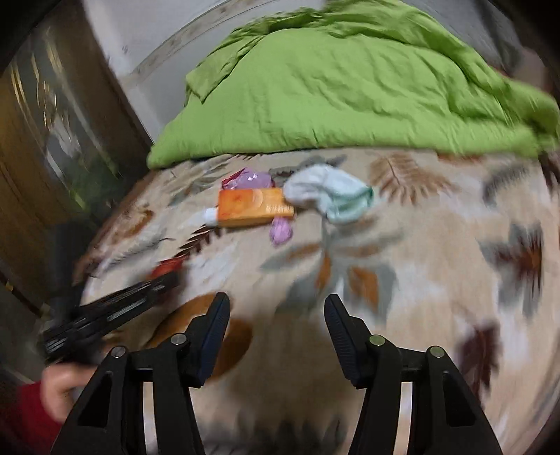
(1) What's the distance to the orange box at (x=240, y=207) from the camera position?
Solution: 27.3 centimetres
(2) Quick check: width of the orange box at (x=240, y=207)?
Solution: 4.8 centimetres
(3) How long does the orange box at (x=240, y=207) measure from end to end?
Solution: 9.7 centimetres
